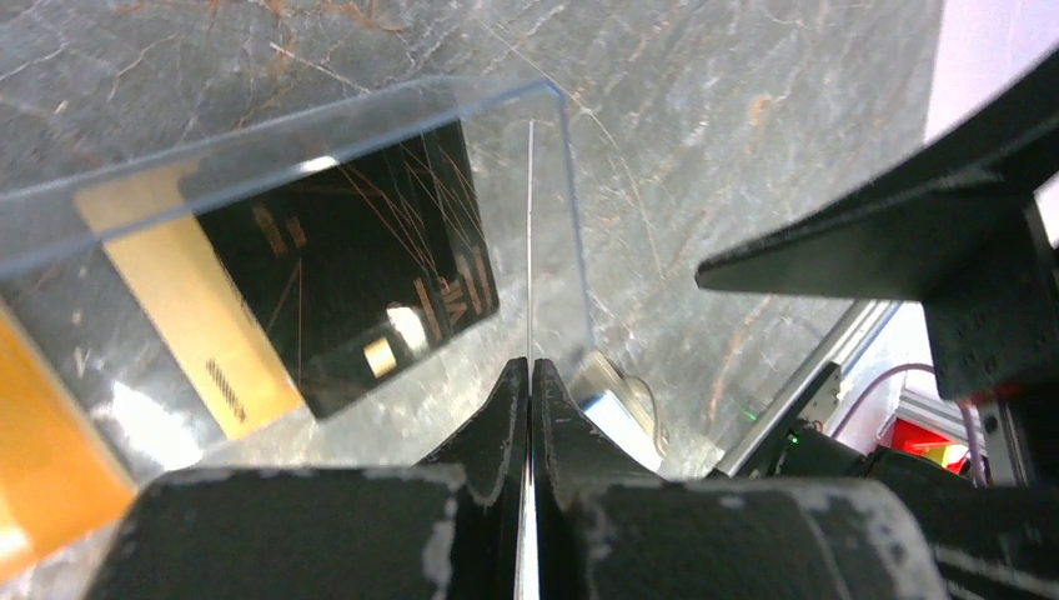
Operator: To bring the gold card at pixel column 175, row 294 toward the black card at pixel column 362, row 250, should the gripper drag it leftward in the image?
a. yes b. no
Robot: b.
Operator: If detections are sorted by top-left-origin y in descending order, which comes first, the orange card at pixel column 36, row 455 or the gold card at pixel column 175, row 294?
a. the gold card b. the orange card
Robot: b.
Operator: With left and right reversed by mistake, which of the orange card at pixel column 36, row 455 or the black card at pixel column 362, row 250 would be picked as 'the one on the left'?
a. the orange card b. the black card
Robot: b.
Operator: If arms enter from the left and right edges of the photo and the nearer arm always does the grasp, should the left arm take the orange card at pixel column 36, row 455?
a. yes b. no
Robot: a.
